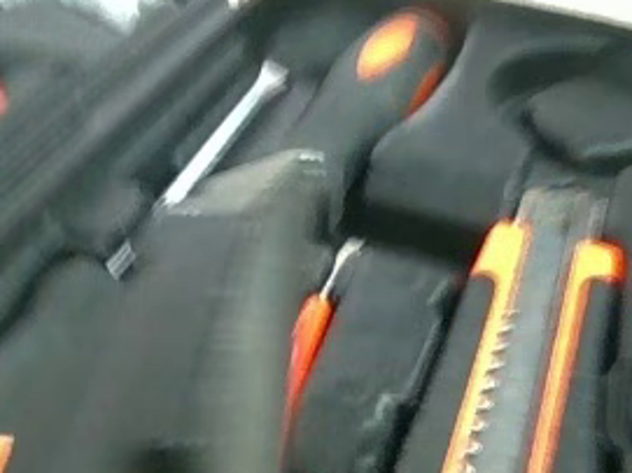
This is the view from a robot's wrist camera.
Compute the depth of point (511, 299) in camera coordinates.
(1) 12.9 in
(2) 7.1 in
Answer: (2) 7.1 in
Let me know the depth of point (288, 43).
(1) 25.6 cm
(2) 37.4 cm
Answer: (1) 25.6 cm
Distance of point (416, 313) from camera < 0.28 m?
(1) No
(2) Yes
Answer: (2) Yes
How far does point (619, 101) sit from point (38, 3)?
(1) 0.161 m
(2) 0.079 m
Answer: (1) 0.161 m
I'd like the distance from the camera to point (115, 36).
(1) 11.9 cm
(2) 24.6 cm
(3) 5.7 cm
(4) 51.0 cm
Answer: (2) 24.6 cm
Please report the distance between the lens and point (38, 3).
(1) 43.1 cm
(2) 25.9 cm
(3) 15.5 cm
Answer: (2) 25.9 cm
